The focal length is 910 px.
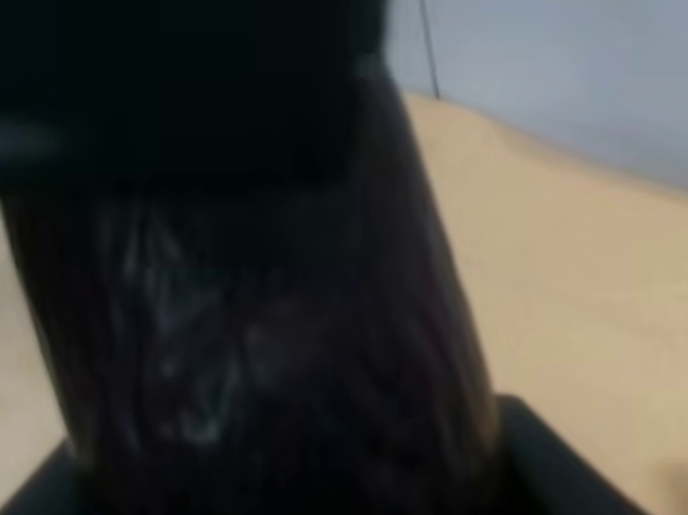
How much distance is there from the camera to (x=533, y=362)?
0.424 meters

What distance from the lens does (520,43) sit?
57.2 centimetres

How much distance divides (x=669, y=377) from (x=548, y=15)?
9.67 inches

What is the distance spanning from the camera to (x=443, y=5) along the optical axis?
23.25 inches

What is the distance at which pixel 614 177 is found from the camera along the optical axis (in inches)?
20.37

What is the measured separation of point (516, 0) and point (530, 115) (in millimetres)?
70

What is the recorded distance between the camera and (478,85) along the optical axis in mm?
598

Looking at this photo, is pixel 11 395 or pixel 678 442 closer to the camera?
pixel 678 442

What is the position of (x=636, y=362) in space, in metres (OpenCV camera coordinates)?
(0.133, 0.048, 0.414)

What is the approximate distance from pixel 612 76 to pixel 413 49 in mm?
139

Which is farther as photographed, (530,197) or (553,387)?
(530,197)

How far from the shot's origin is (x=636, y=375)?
1.339ft

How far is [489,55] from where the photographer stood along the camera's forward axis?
1.953 ft

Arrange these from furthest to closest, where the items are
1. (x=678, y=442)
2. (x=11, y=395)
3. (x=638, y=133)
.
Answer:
1. (x=638, y=133)
2. (x=11, y=395)
3. (x=678, y=442)

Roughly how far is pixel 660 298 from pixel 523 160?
137mm

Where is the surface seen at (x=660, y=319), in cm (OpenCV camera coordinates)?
(14.9, 2.9, 42.9)

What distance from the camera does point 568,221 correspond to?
19.38 inches
